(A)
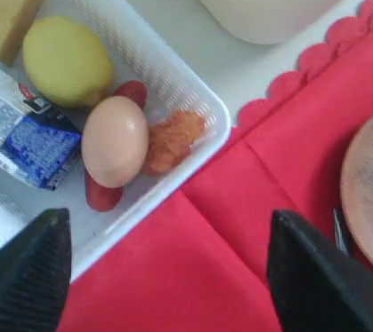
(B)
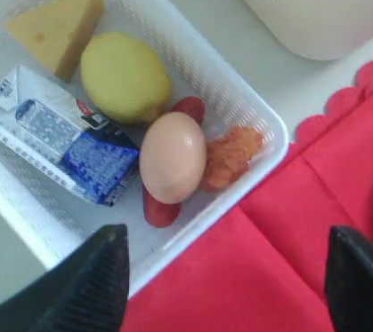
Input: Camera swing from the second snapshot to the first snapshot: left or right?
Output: Right.
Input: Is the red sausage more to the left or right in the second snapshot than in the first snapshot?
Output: Right.
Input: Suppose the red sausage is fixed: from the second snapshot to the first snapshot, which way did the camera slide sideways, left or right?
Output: Right.
